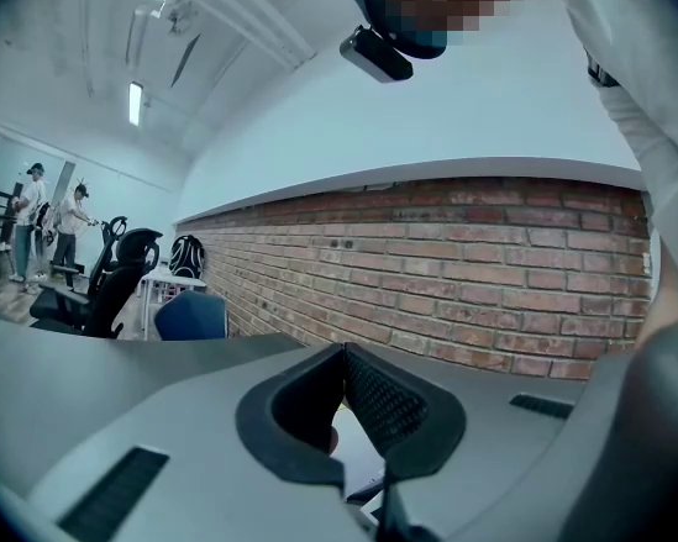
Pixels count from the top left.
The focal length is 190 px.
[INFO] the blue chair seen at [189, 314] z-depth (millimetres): 873
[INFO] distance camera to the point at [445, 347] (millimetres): 484
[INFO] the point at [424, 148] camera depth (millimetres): 453
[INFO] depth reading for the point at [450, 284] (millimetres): 503
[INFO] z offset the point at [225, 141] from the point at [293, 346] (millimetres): 976
